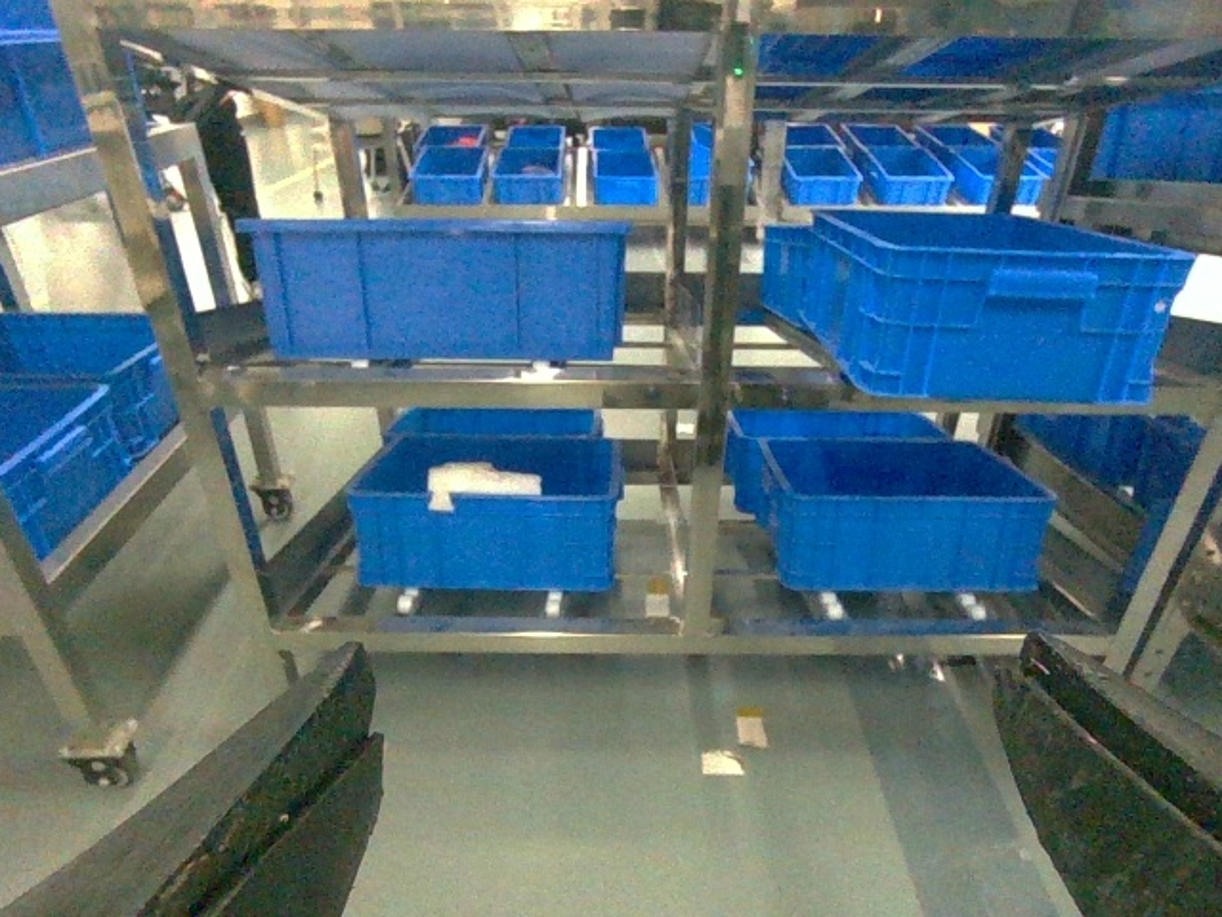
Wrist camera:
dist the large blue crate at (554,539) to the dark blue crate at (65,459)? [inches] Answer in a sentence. From the large blue crate at (554,539) to the dark blue crate at (65,459) it is 28.8 in.
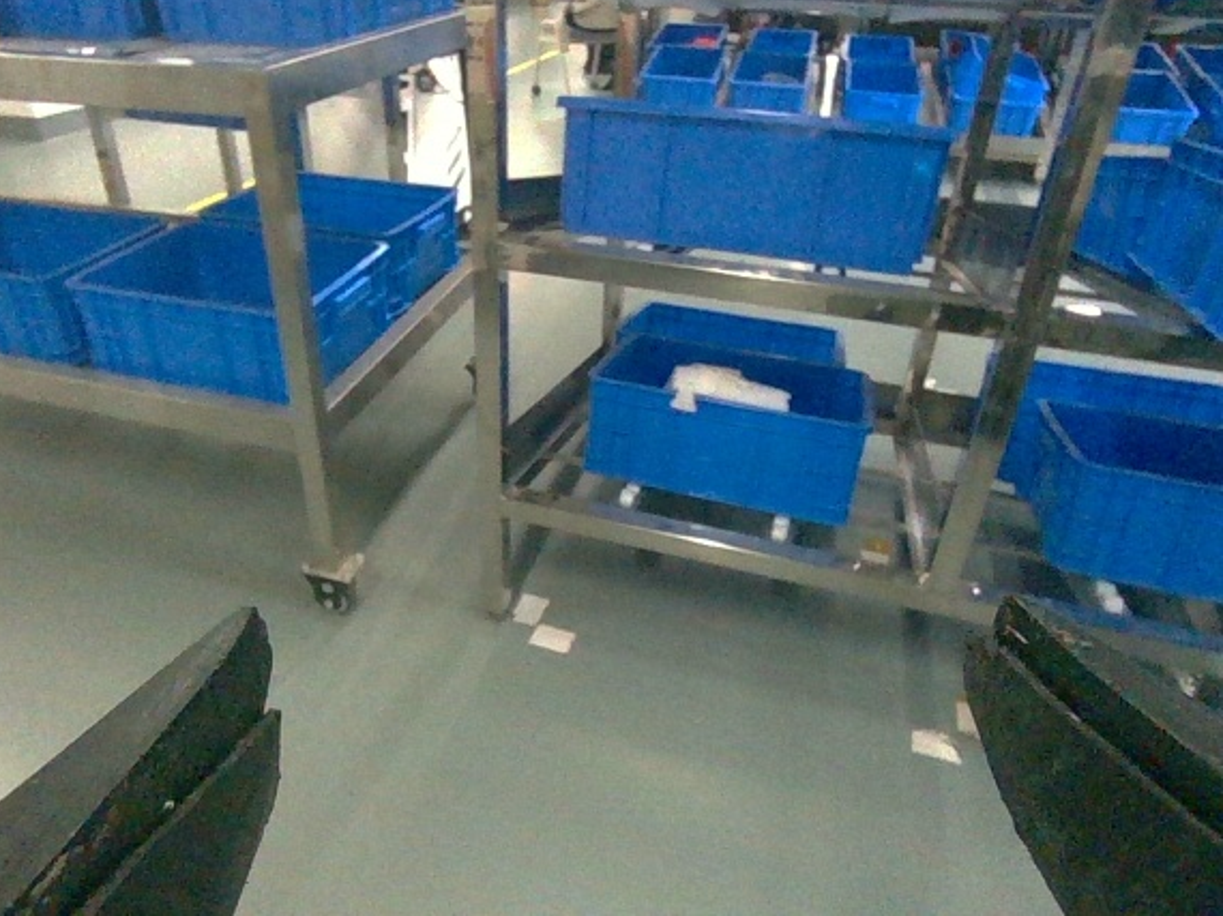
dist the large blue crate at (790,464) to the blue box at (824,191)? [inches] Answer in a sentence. From the large blue crate at (790,464) to the blue box at (824,191) it is 16.9 in.
